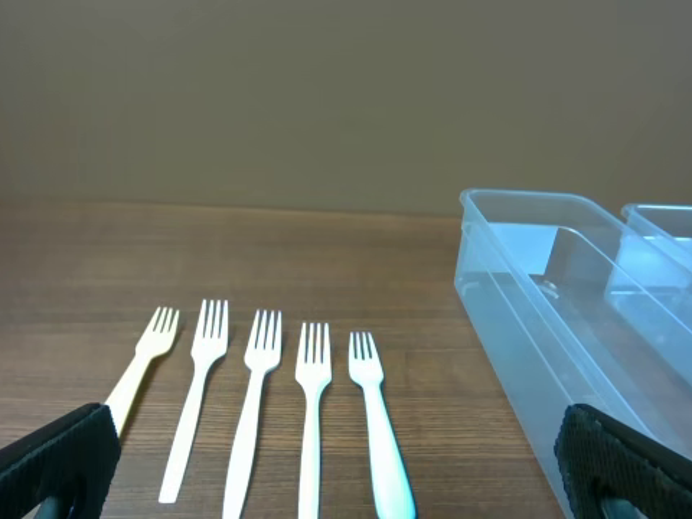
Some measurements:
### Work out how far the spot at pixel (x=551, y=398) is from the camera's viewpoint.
Around 28.2cm.

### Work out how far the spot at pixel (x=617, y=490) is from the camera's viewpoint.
Around 7.7cm.

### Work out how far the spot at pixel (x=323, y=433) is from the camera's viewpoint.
Around 31.0cm.

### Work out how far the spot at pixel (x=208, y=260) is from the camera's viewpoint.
Around 49.7cm.

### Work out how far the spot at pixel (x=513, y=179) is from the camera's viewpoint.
Around 62.8cm.

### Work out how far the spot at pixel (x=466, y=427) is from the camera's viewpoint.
Around 32.3cm.

